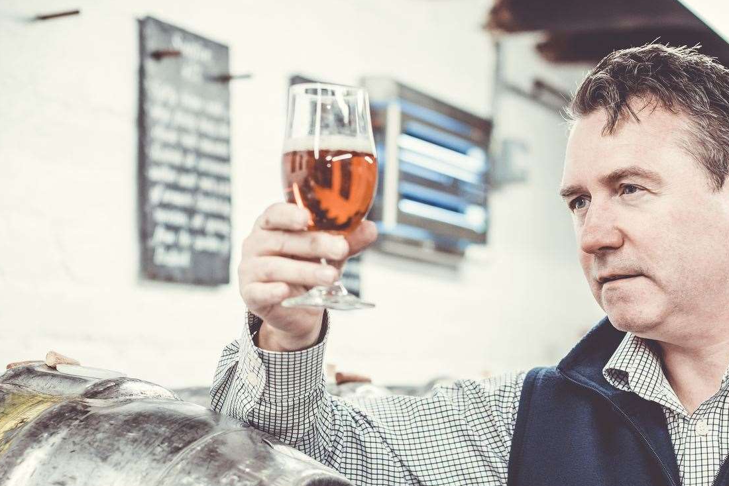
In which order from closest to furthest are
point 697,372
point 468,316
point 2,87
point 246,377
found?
1. point 246,377
2. point 697,372
3. point 2,87
4. point 468,316

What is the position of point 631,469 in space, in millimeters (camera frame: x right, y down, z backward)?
(482, 408, -1788)

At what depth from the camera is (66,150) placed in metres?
2.72

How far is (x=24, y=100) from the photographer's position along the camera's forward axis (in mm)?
2617

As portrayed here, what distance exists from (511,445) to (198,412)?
0.73 metres

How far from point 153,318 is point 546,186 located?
3242 mm

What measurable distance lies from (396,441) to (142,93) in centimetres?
153

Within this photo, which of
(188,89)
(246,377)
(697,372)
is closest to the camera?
(246,377)

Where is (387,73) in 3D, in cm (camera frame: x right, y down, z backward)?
(10, -70, -423)

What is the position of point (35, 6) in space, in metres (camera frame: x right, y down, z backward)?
(-0.85, -0.61, -2.66)

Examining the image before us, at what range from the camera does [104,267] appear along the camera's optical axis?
2.83m

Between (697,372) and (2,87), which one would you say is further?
(2,87)

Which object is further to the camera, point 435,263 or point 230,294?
point 435,263

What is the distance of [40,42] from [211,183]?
29.0 inches

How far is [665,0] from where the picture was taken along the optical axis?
14.8 feet

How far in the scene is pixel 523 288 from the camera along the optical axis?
537 centimetres

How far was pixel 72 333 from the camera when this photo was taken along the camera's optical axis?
8.91ft

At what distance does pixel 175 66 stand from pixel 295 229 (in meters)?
1.93

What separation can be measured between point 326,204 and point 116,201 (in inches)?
68.4

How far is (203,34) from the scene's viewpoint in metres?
3.25

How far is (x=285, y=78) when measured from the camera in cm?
361

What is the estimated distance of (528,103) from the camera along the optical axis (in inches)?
216
